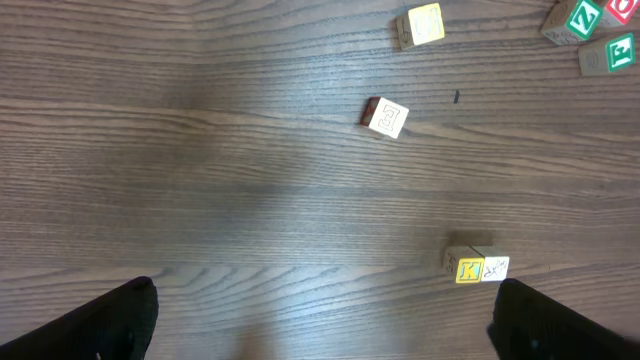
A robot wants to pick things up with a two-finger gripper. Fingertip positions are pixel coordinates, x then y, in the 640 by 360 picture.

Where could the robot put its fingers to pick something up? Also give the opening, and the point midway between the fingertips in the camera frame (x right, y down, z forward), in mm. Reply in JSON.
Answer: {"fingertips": [[348, 93], [410, 138]], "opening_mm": 79, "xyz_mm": [58, -63, 322]}

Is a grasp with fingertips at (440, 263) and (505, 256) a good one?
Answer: Yes

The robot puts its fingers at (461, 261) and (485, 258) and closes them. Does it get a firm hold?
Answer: No

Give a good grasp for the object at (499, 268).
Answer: [[440, 254], [506, 240]]

